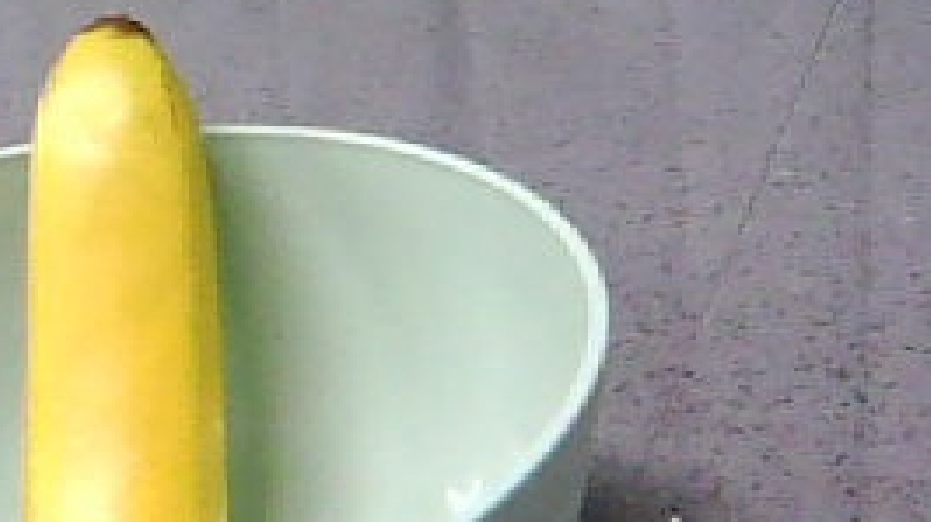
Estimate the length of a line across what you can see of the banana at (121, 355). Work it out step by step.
Physical size: about 3.8 cm
Opposite edges: (29, 355), (222, 355)
Size in the image = 222 - 29 = 193 px
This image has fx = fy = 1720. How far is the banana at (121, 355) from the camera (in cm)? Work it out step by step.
Depth = focal length * physical size / size in the image = 1720 * 3.8 / 193 = 33.9 cm
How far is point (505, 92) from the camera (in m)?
0.66
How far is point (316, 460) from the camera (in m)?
0.40
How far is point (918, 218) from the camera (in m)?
0.54
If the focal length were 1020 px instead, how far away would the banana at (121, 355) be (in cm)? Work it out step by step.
Depth = focal length * physical size / size in the image = 1020 * 3.8 / 193 = 20.1 cm
